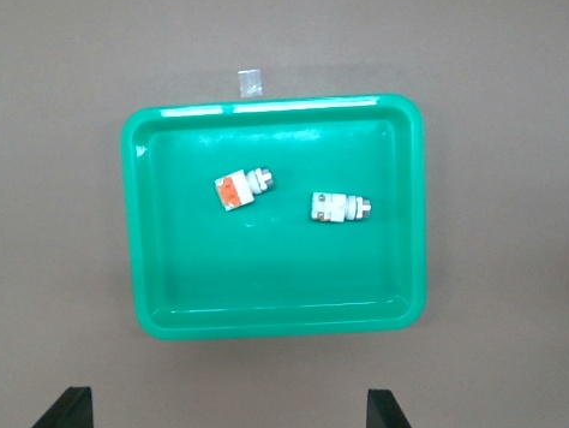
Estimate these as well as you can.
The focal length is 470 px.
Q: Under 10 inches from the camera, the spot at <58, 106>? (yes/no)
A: No
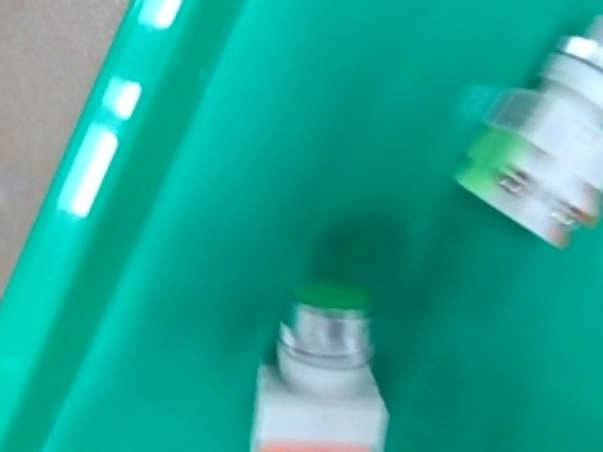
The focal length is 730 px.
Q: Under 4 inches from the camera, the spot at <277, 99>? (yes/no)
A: No
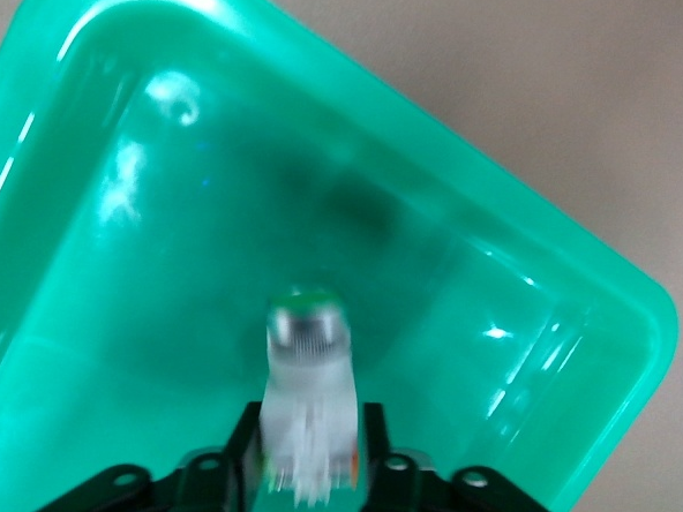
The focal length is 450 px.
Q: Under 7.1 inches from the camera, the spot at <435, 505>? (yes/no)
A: Yes
